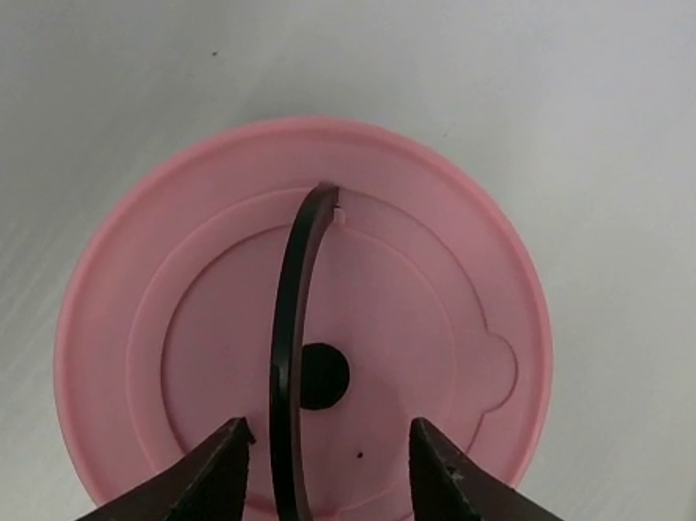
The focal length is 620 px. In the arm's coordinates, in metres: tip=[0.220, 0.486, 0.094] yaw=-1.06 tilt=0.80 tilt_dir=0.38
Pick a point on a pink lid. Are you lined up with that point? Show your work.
Pink lid: at (425, 295)
Going straight down, the gripper lands at: (317, 414)
Gap right in the image ≈ 0.028 m
Gap up in the image ≈ 0.033 m
Image right, in the arm's axes = (cos(yaw), sin(yaw)) = (cos(-1.06), sin(-1.06)) = (0.489, -0.872)
Image up, in the arm's axes = (-sin(yaw), cos(yaw)) = (0.872, 0.489)
Move = gap right · image right + gap up · image up = 0.028 · (0.489, -0.872) + 0.033 · (0.872, 0.489) = (0.042, -0.008) m
Target = tip + move = (0.220, 0.486) + (0.042, -0.008) = (0.262, 0.478) m
Length of the move = √(0.042² + (-0.008)²) = 0.043 m
Lined up (within 0.02 m)? 0.043 ≥ 0.02, so no
